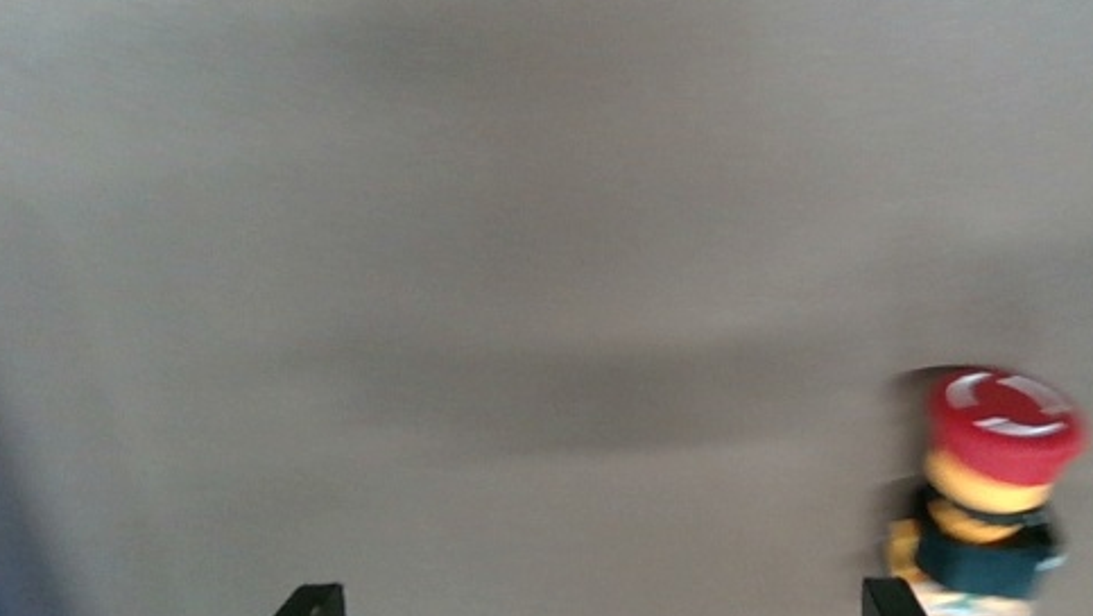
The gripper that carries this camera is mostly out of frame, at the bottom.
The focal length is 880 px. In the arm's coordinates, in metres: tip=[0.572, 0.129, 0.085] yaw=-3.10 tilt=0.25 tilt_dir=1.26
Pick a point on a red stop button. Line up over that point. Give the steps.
Red stop button: at (992, 501)
Where the gripper would land: (646, 381)
Gap right in the image: about 0.090 m
Gap up in the image: about -0.018 m
Image right, in the arm's axes = (cos(yaw), sin(yaw)) = (cos(-3.10), sin(-3.10)) = (-0.999, -0.042)
Image up, in the arm's axes = (-sin(yaw), cos(yaw)) = (0.042, -0.999)
Move = gap right * image right + gap up * image up = 0.090 * (-0.999, -0.042) + (-0.018) * (0.042, -0.999) = (-0.091, 0.014) m
Goal = tip + move = (0.572, 0.129) + (-0.091, 0.014) = (0.481, 0.143) m
Length of the move = sqrt((-0.091)^2 + 0.014^2) = 0.092 m
Lined up already (within 0.02 m)? 0.092 >= 0.02, so no
